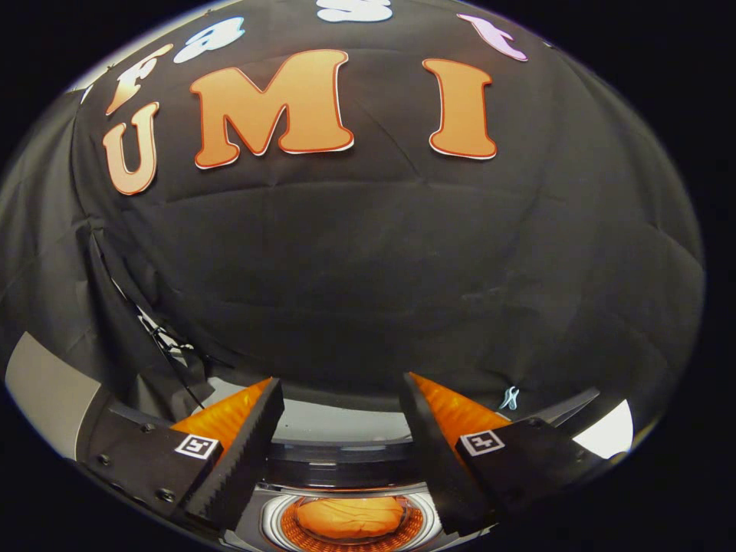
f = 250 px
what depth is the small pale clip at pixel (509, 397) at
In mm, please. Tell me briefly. Maybe 875 millimeters.
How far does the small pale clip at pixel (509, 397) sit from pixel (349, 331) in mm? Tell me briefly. Looks like 876 millimeters.
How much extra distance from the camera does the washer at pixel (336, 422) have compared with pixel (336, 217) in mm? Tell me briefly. 404 millimeters more distance.
